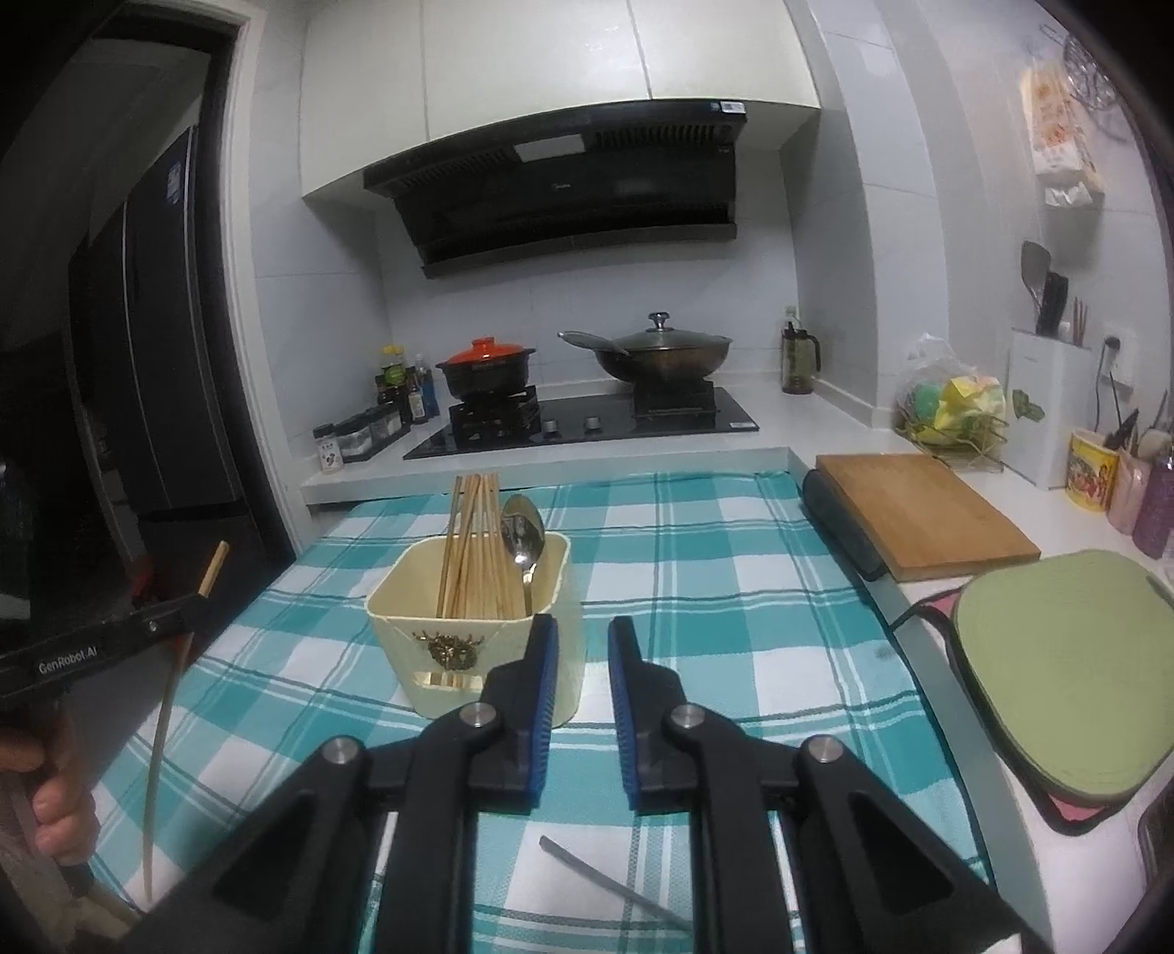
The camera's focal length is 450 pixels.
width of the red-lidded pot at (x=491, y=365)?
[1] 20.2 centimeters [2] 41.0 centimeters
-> 1
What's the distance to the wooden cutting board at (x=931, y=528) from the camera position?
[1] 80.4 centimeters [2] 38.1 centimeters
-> 2
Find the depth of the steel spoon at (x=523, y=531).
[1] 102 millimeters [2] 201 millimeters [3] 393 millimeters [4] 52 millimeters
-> 3
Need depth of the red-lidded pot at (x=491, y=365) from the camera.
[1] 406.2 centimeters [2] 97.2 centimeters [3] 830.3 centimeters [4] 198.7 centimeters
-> 2
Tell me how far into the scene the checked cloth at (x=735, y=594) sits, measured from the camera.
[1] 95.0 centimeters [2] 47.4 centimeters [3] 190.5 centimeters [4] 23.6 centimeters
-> 2
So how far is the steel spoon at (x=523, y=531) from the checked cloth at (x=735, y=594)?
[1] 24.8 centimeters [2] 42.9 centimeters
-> 1
